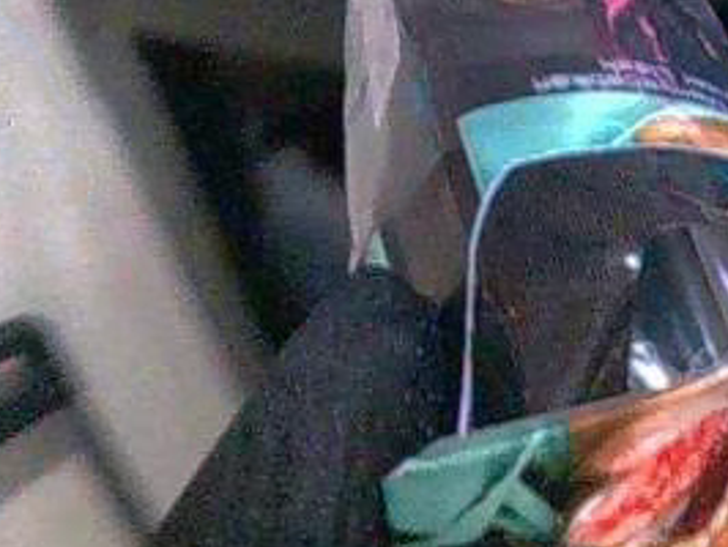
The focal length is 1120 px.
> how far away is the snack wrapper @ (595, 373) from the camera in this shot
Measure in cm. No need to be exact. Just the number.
7
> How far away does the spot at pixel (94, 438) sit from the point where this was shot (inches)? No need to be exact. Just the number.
32
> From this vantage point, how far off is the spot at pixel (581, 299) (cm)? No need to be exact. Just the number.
8
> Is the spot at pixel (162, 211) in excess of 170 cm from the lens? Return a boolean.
false
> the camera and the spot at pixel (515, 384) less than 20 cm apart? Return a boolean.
true
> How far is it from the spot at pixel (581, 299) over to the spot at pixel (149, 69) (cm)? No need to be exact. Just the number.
64
